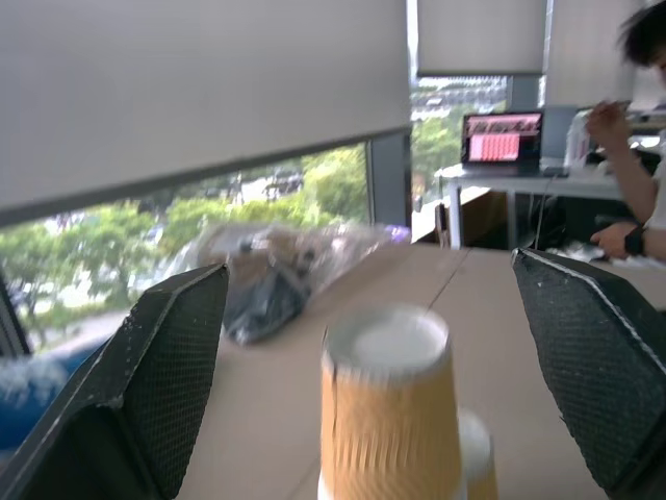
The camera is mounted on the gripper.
Q1. What's the camera depth reading for the spot at x=613, y=118? Tell me briefly.
A1. Looks like 91.1 cm.

Q2. Distance of the person located at x=631, y=179 from the lens? Tell me briefly.
A2. Estimated at 92.3 cm.

Q3. Of the spot at x=380, y=439 and the spot at x=590, y=366, which lies nearer to the camera? Tell me briefly.
A3. The closer one is the spot at x=590, y=366.

Q4. How much distance separates the camera from the spot at x=611, y=355? Tell me briefly.
A4. 6.6 cm, roughly.

Q5. the depth at the spot at x=251, y=227? Tell me briefly.
A5. Estimated at 60.4 cm.

